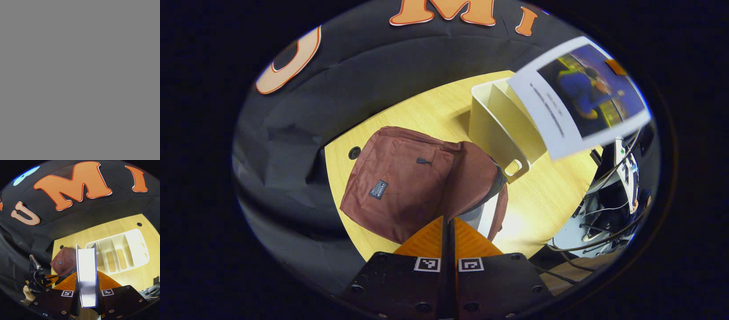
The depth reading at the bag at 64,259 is 54.9 centimetres.
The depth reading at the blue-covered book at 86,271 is 10.5 centimetres.
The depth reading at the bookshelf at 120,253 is 45.8 centimetres.
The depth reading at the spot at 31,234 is 66.7 centimetres.
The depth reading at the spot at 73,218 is 51.6 centimetres.
